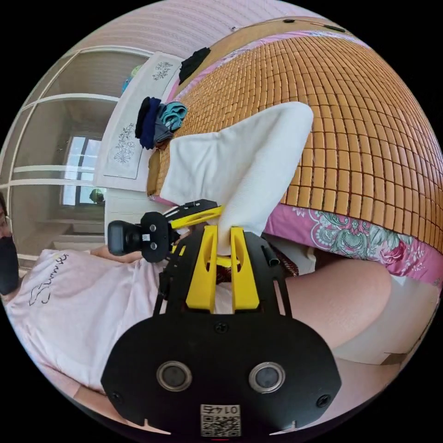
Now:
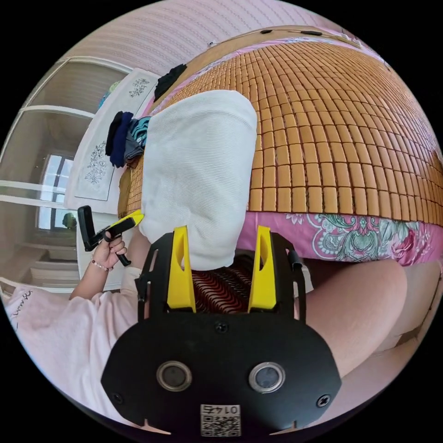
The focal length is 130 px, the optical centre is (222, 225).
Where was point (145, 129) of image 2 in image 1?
[174, 114]
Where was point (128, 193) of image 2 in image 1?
[157, 173]
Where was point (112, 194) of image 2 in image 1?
[141, 172]
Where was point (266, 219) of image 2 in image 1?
[277, 209]
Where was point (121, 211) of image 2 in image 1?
[150, 189]
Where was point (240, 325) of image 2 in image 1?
on the gripper
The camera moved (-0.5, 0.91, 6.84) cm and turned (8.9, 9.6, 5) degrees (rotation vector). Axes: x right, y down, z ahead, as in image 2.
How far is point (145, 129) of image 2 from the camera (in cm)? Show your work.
In image 1: (174, 114)
Lens distortion: too large to triangulate
Estimated depth ~ 56.7 cm
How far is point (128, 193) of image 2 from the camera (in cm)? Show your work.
In image 1: (157, 173)
Lens distortion: too large to triangulate
Estimated depth ~ 76.2 cm
